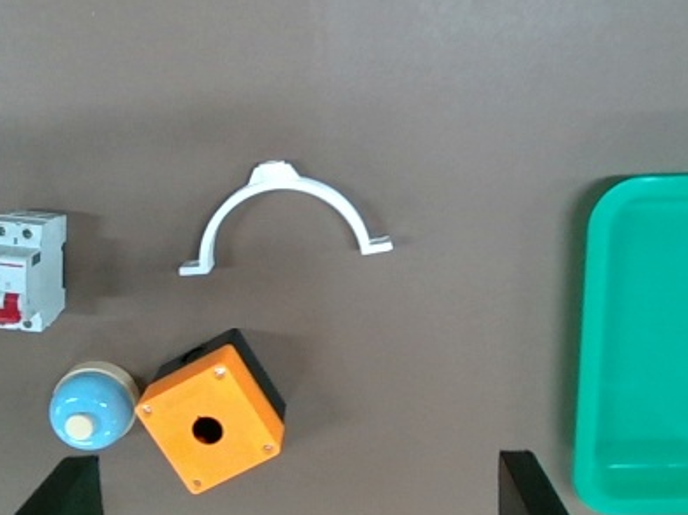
In image coordinates where y increases downward, which object has the smaller y value: the circuit breaker seen at (20, 267) or the white curved bracket seen at (273, 173)?
The white curved bracket.
Shifting my gaze from the circuit breaker seen at (20, 267) to the white curved bracket seen at (273, 173) in this shot, do my eyes move left or right?
Right.
Panning which way, left or right, would be a mistake if you want the circuit breaker seen at (20, 267) centred in the shot?
Right.
